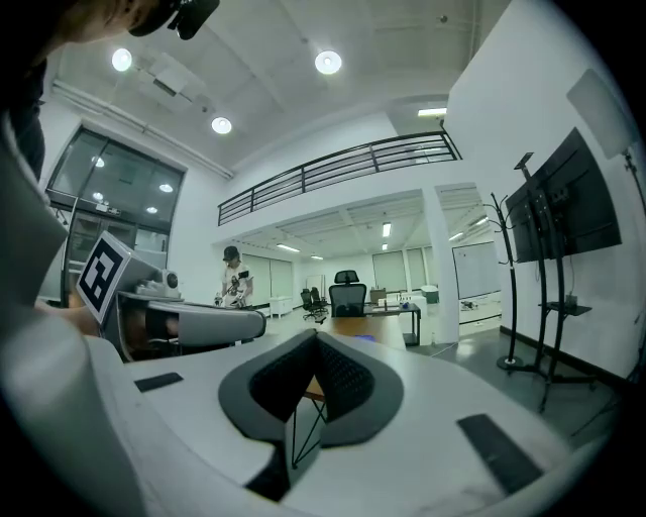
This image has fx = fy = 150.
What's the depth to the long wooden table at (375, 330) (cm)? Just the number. 88.6
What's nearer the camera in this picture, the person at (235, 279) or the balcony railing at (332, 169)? person
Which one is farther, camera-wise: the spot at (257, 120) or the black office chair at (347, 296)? spot at (257, 120)
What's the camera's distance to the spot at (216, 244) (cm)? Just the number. 403.3
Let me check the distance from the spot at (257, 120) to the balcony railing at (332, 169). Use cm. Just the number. 252.4
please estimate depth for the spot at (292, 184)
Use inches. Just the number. 120.1
